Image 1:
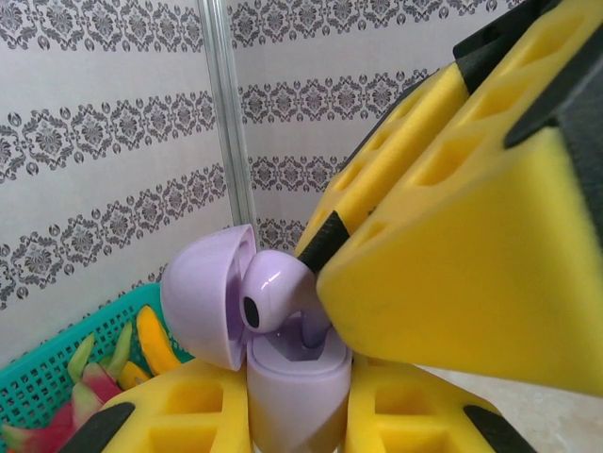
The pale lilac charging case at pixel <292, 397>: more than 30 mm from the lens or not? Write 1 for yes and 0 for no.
1

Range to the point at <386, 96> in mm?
596

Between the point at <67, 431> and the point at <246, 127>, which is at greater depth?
point at <246, 127>

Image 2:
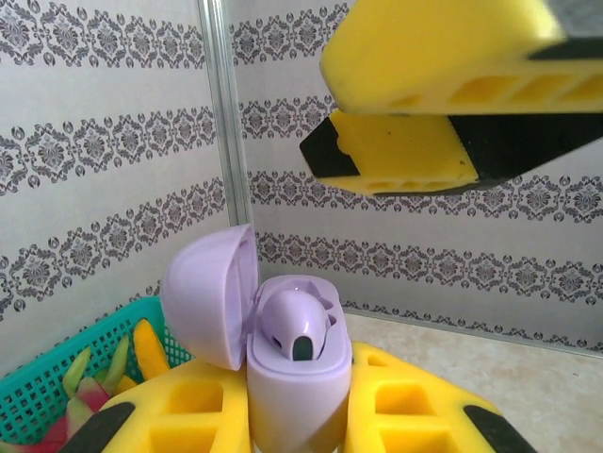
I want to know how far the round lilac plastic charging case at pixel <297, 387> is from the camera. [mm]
62

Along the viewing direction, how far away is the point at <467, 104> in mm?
75

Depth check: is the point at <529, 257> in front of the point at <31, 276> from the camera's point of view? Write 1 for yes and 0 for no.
0

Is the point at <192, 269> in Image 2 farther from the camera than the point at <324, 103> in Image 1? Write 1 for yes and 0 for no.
0

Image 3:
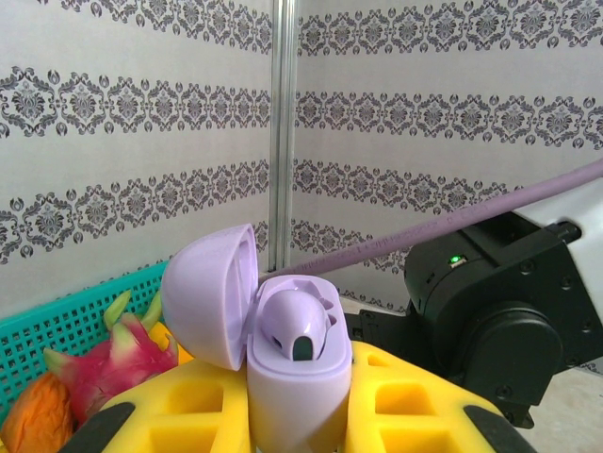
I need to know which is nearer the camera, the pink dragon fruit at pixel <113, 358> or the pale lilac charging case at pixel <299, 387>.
pale lilac charging case

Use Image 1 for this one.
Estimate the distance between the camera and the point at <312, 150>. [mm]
689

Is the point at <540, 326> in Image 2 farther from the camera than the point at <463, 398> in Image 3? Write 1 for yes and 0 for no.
1

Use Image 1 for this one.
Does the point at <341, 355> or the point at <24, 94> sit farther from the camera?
point at <24, 94>

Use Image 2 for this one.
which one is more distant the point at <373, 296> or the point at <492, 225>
point at <373, 296>

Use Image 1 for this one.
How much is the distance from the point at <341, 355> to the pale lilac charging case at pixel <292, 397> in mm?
12

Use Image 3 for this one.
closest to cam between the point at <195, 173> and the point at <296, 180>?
point at <195, 173>

